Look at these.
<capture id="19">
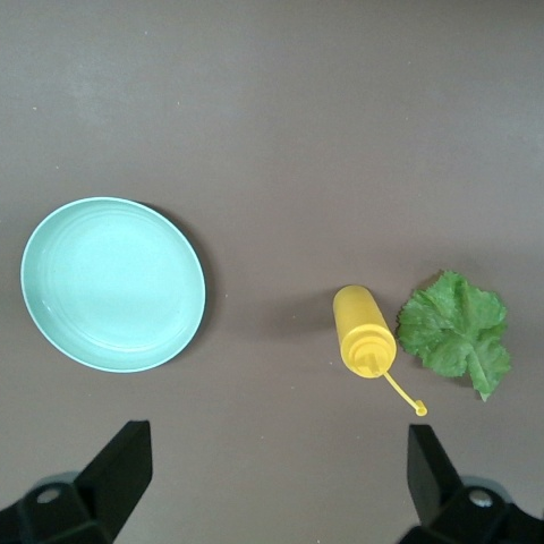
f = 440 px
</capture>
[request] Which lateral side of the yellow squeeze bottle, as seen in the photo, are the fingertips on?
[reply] Left
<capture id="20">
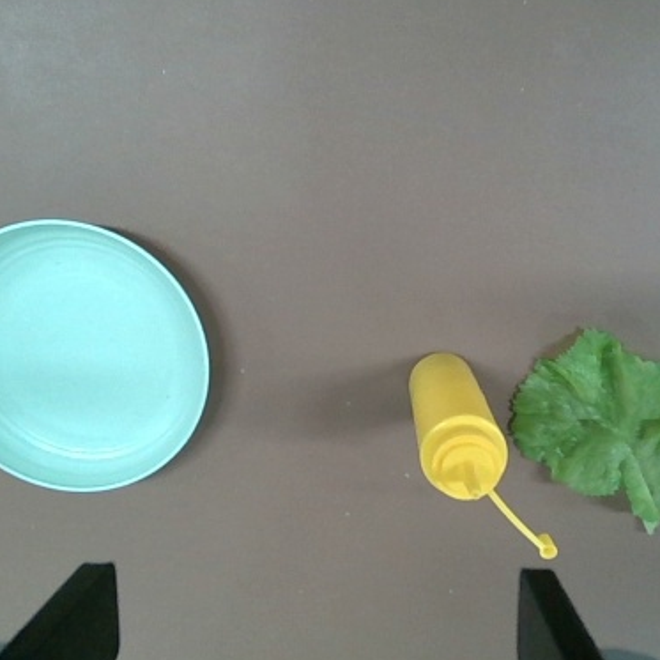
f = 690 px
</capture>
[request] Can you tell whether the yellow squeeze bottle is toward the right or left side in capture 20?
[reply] Right
